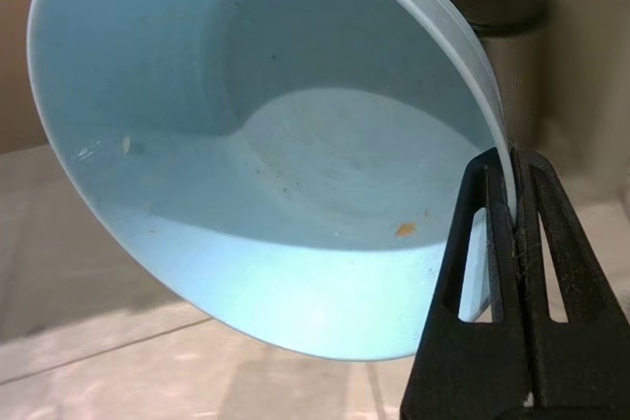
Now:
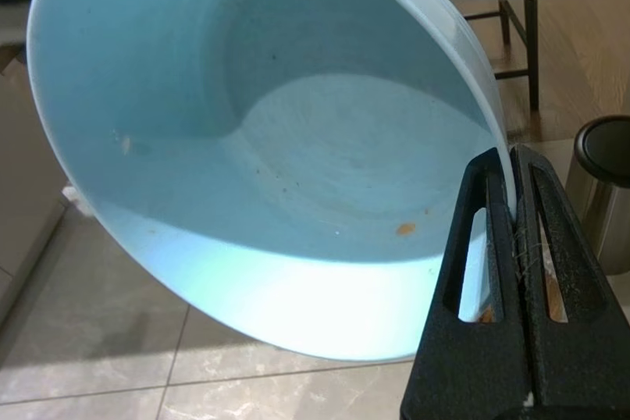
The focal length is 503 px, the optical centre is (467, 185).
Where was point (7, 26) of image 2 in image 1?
out of view
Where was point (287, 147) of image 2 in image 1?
moved
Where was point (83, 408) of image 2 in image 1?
out of view
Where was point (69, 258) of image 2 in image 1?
out of view
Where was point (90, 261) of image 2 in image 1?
out of view
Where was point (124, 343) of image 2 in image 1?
out of view
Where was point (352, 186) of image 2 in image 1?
moved
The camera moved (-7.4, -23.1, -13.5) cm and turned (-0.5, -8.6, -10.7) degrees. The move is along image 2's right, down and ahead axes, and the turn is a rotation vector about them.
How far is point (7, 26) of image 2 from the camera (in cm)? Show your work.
In image 1: out of view, so can't triangulate
Depth ≈ 40.5 cm
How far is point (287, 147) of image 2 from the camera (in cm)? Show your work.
In image 1: it moved, so can't triangulate
Depth ≈ 17.7 cm
